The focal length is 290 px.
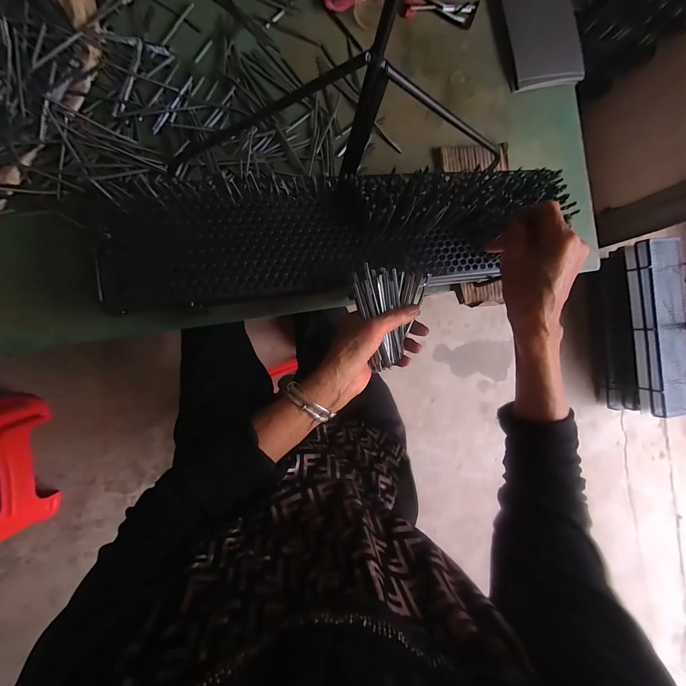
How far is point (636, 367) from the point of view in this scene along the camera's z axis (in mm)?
1071

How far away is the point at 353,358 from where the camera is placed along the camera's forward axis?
0.986 feet

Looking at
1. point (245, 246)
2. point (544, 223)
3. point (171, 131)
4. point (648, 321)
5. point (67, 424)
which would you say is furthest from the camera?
point (648, 321)

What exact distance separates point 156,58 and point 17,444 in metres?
0.965

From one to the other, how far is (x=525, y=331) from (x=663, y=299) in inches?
50.01

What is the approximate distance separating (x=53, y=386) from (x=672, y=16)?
77.05 inches

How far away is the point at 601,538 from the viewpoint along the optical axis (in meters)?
1.231

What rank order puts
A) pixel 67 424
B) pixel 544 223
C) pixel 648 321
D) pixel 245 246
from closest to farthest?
pixel 544 223 → pixel 245 246 → pixel 67 424 → pixel 648 321

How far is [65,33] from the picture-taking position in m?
0.369

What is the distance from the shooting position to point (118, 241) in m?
0.341

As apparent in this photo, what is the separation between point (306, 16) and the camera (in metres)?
0.450

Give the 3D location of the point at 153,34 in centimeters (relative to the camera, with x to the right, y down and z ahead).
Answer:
(-26.8, -43.5, 41.3)

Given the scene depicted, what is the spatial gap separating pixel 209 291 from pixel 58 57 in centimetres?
36.8

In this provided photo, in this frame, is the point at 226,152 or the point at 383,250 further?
the point at 226,152

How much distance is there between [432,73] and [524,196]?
29.6 centimetres

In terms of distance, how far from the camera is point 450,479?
1.153 meters

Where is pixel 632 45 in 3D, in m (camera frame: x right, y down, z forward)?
(0.824, -0.847, 0.831)

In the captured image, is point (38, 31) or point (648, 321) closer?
point (38, 31)

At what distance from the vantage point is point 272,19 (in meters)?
0.444

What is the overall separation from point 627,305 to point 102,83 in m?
1.584

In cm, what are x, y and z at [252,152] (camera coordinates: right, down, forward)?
(-13.1, -27.5, 42.2)

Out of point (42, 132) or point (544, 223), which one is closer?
point (544, 223)

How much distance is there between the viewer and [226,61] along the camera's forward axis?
428mm
